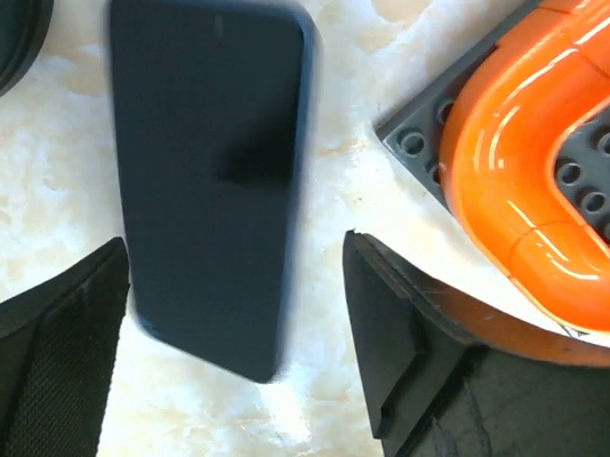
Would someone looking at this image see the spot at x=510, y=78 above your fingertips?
Yes.
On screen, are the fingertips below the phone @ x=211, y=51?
Yes.
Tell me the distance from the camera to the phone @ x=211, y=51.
16.7 centimetres.
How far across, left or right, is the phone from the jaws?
1.0 centimetres left.
